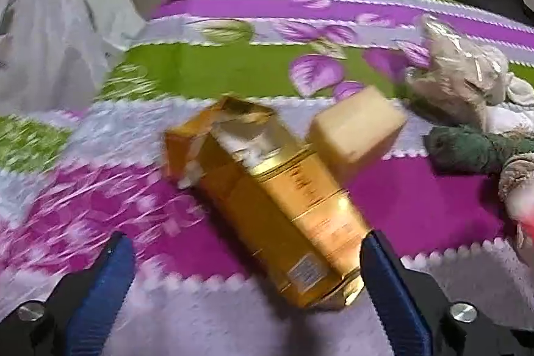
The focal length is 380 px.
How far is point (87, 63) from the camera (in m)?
0.489
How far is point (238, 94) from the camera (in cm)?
22.6
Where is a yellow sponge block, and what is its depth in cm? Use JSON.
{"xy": [356, 132], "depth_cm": 17.0}
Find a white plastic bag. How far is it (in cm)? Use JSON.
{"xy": [36, 46], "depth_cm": 43.0}
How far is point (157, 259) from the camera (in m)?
0.150
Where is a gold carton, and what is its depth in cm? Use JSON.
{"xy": [267, 182], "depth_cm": 14.2}
